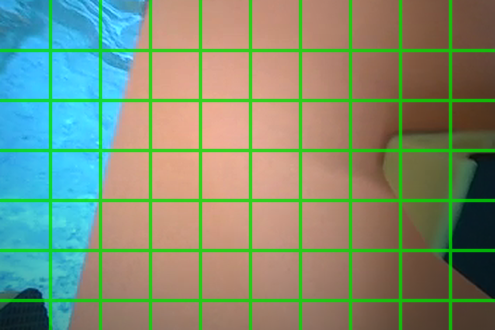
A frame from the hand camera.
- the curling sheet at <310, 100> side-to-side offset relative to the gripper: right by 1 cm
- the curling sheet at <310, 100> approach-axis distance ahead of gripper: 10 cm
